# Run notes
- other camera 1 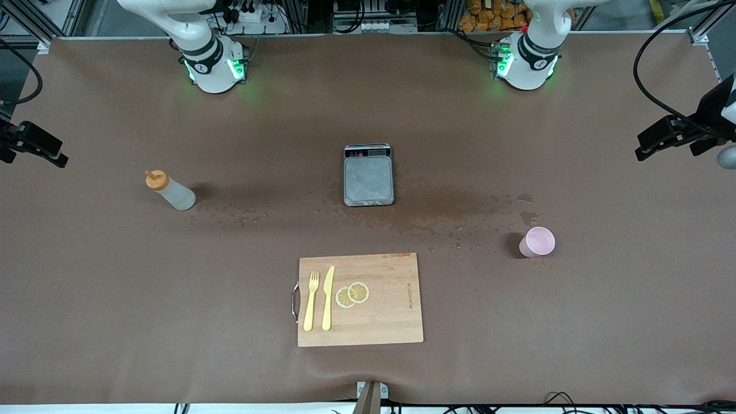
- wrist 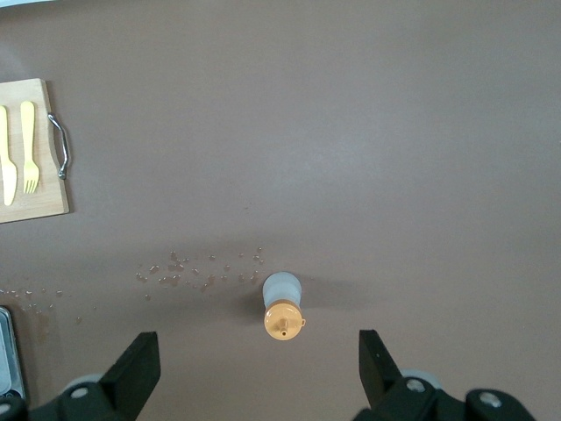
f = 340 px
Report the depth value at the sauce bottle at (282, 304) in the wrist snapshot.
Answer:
46.8 centimetres from the camera.
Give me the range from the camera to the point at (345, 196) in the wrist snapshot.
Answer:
Roughly 62.2 centimetres from the viewpoint.
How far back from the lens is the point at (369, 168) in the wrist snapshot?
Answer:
About 62.0 centimetres.
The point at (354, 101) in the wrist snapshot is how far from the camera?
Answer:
I'd say 61.4 centimetres.
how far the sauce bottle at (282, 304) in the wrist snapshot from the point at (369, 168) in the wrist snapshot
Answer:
I get 30.2 centimetres.
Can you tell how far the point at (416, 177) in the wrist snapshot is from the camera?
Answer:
Close to 62.2 centimetres.
